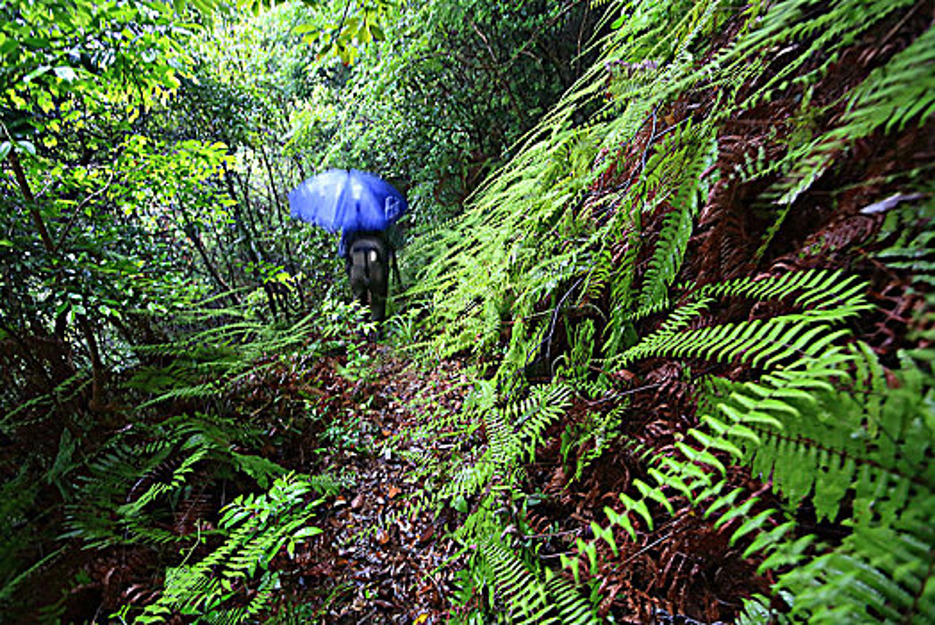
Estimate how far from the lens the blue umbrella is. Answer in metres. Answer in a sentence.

Measured from the camera, the blue umbrella is 4.17 metres away.

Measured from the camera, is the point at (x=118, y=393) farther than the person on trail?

no

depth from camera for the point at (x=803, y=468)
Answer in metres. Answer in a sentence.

Looking through the camera, the point at (x=803, y=468) is about 1.09 metres away.

